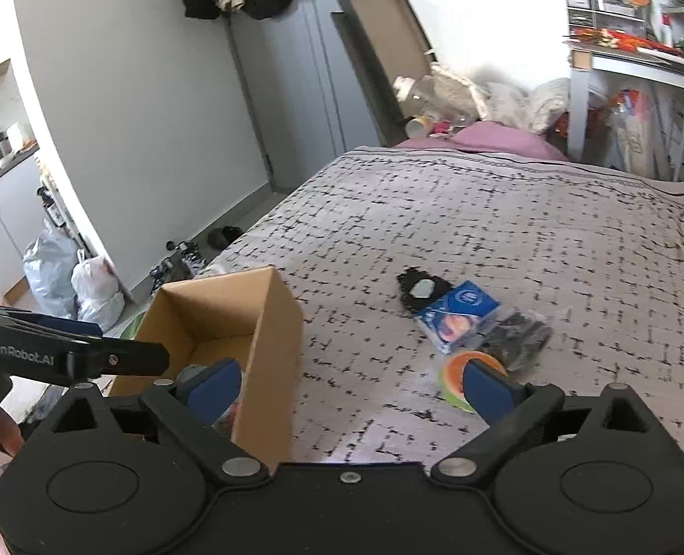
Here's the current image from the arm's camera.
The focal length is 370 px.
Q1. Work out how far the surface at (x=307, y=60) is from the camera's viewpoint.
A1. 1293 mm

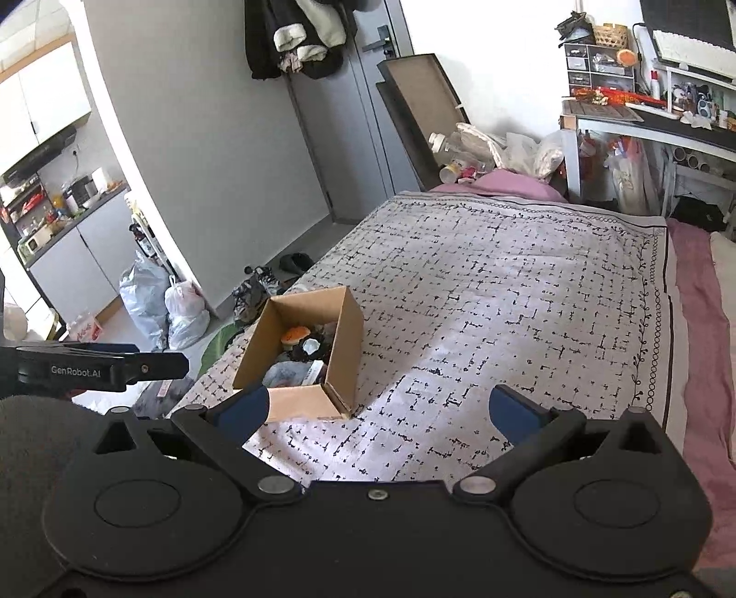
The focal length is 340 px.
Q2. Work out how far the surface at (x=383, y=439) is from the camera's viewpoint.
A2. 423 mm

